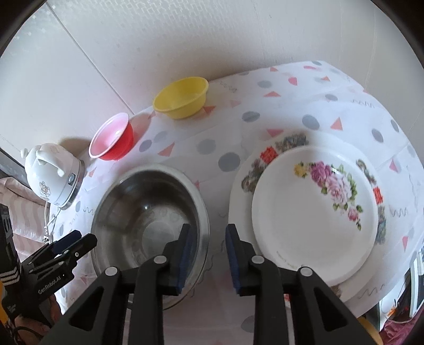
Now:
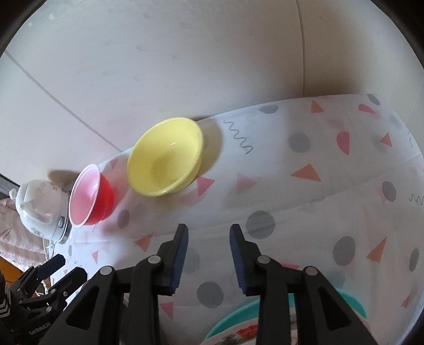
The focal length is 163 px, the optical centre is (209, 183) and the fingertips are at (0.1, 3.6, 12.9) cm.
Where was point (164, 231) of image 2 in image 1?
[184, 137]
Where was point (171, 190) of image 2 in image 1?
[189, 105]
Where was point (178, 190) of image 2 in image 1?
[192, 114]
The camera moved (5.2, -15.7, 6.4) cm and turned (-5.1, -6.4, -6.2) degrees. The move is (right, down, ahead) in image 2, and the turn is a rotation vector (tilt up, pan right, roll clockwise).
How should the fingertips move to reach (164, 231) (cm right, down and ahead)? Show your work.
In image 1: (184, 137)
Lens distortion: small
Corrected for the turn = (184, 137) rotated by (5.1, 6.4, 6.2) degrees = (208, 120)
Disparity in y = 120 - 231 = -111 px
Pixels from centre = 120 - 183 = -63 px
Depth = (focal length * move down - pixels from centre * move ahead) / disparity = (163 * (-15.7) - (-63) * 6.4) / (-111) = (-2559.1 - (-403.2)) / (-111) = -2155.9 / (-111) = 19.4 cm
Right of the camera ≈ -5.7 cm
Down from the camera ≈ 6.0 cm
From the fingertips = (right, down, depth) - fingertips = (-5.7, 6.0, 19.4) - (0.1, 3.6, 12.9) = (-5.8, 2.4, 6.5) cm
Between the fingers? no
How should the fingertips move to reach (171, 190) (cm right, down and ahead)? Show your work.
In image 1: (189, 105)
Lens distortion: too large to triangulate
Estimated depth ≈ 17.0 cm
Right of the camera ≈ -4.1 cm
Down from the camera ≈ 0.8 cm
From the fingertips = (right, down, depth) - fingertips = (-4.1, 0.8, 17.0) - (0.1, 3.6, 12.9) = (-4.2, -2.8, 4.1) cm
Between the fingers? no
